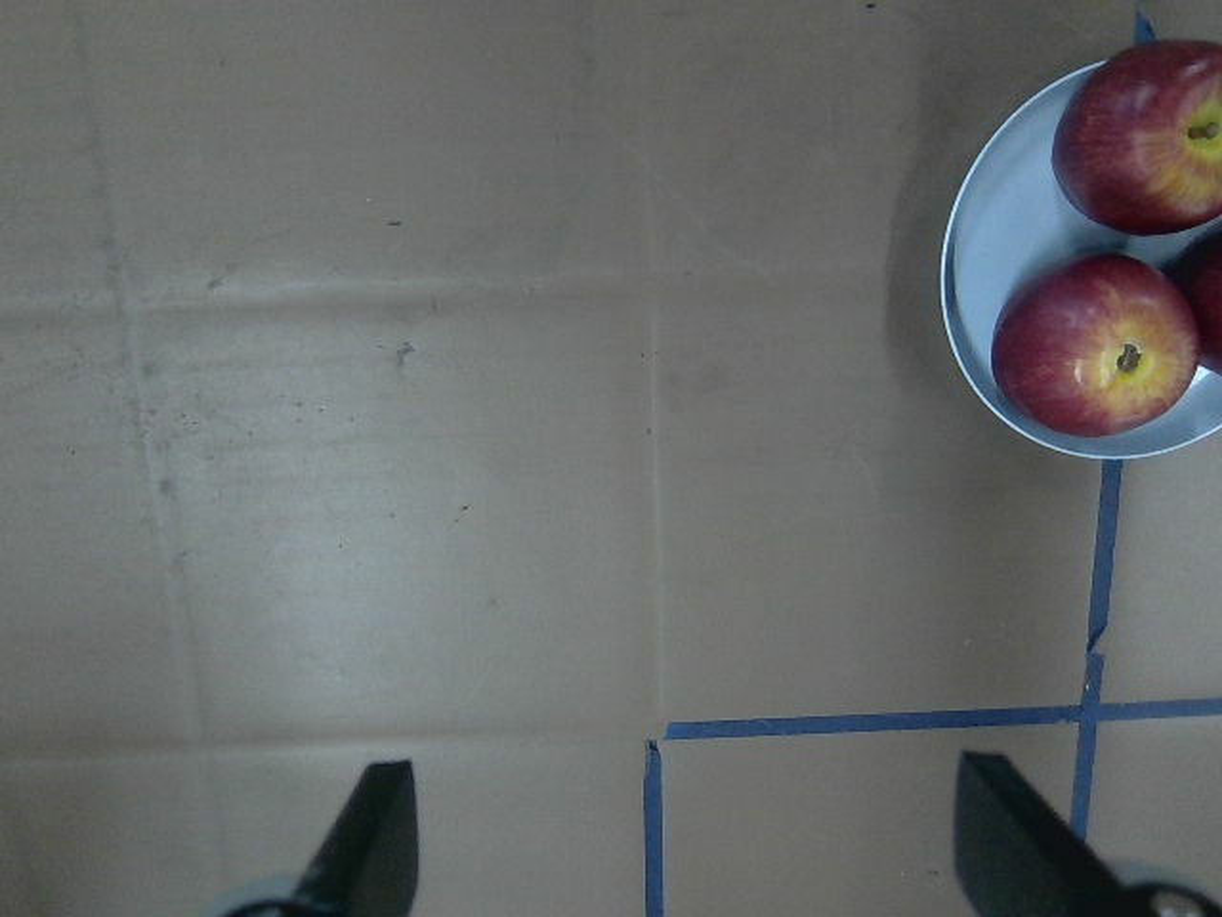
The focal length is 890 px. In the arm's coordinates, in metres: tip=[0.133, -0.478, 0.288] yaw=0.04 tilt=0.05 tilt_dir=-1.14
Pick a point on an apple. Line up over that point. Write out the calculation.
Apple: at (1096, 342)
Spot straight below the gripper: (632, 490)
Gap right in the image ≈ 0.190 m
Gap up in the image ≈ 0.071 m
Image right, in the arm's axes = (cos(yaw), sin(yaw)) = (cos(0.04), sin(0.04)) = (0.999, 0.040)
Image up, in the arm's axes = (-sin(yaw), cos(yaw)) = (-0.040, 0.999)
Move = gap right × image right + gap up × image up = 0.190 × (0.999, 0.040) + 0.071 × (-0.040, 0.999) = (0.187, 0.079) m
Goal = tip + move = (0.133, -0.478) + (0.187, 0.079) = (0.320, -0.399) m
Length of the move = √(0.187² + 0.079²) = 0.203 m
Lined up before the move (within 0.02 m)? 0.203 ≥ 0.02, so no
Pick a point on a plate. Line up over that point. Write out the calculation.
Plate: at (1012, 228)
Spot straight below the gripper: (632, 490)
Gap right in the image ≈ 0.181 m
Gap up in the image ≈ 0.124 m
Image right, in the arm's axes = (cos(yaw), sin(yaw)) = (cos(0.04), sin(0.04)) = (0.999, 0.040)
Image up, in the arm's axes = (-sin(yaw), cos(yaw)) = (-0.040, 0.999)
Move = gap right × image right + gap up × image up = 0.181 × (0.999, 0.040) + 0.124 × (-0.040, 0.999) = (0.176, 0.131) m
Goal = tip + move = (0.133, -0.478) + (0.176, 0.131) = (0.309, -0.347) m
Length of the move = √(0.176² + 0.131²) = 0.219 m
Lined up before the move (within 0.02 m)? 0.219 ≥ 0.02, so no
